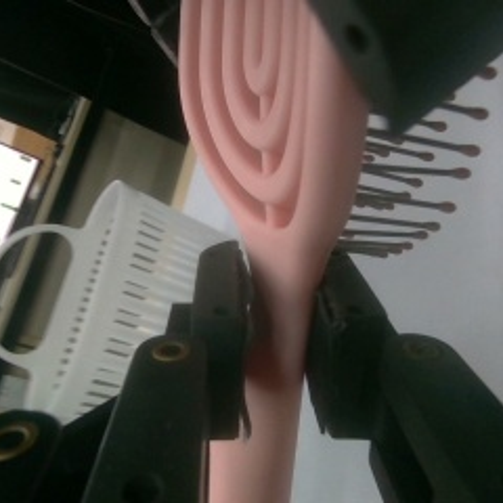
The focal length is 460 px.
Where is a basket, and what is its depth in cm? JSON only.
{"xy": [139, 244], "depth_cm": 22.5}
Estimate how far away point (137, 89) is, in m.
1.307
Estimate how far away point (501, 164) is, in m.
0.160
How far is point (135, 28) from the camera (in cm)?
126.6
